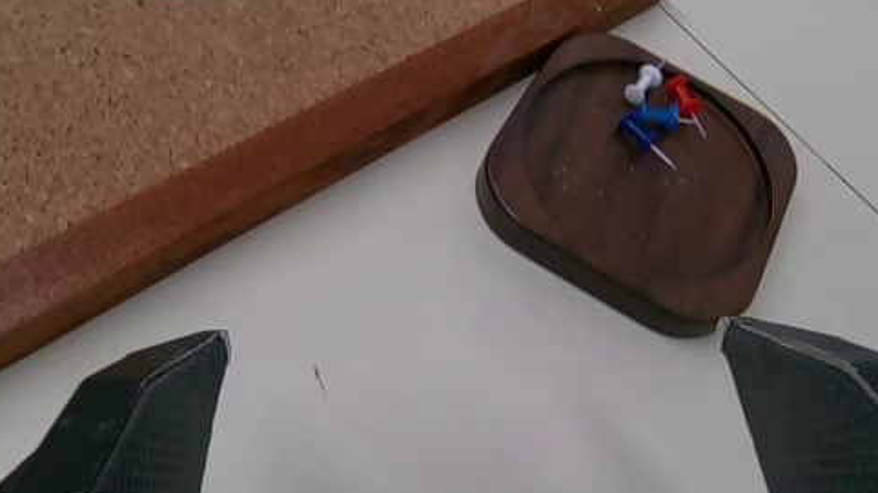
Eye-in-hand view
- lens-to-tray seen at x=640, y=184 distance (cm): 21.5
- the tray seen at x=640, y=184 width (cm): 8.7
